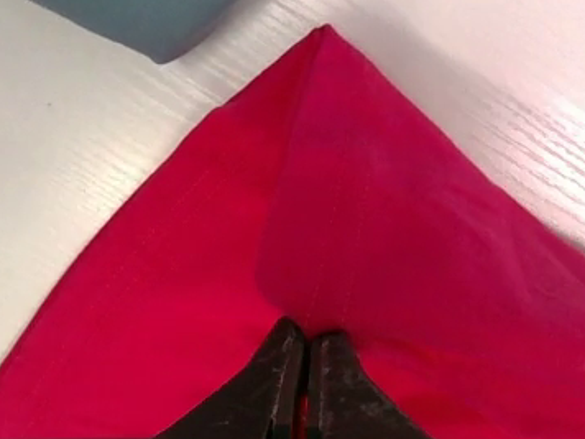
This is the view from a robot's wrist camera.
[request] I'm wondering how far point (428, 408) is from point (158, 17).
A) 9 cm B) 4 cm C) 2 cm D) 16 cm
[reply] D
[request] I'm wondering how far point (500, 122) is from point (303, 83).
A) 13 cm B) 2 cm C) 4 cm D) 7 cm
[reply] D
[request] I'm wondering how far point (244, 385) is from point (117, 99).
A) 16 cm B) 9 cm
[reply] A
[request] For this image, determine the depth of point (117, 99).
A) 36 cm B) 24 cm
[reply] B
[request] What's the z-distance of point (158, 17) from the camera?
A) 12 cm B) 5 cm C) 8 cm D) 20 cm
[reply] D
[request] depth of point (244, 385)
A) 10 cm B) 2 cm C) 3 cm D) 6 cm
[reply] A
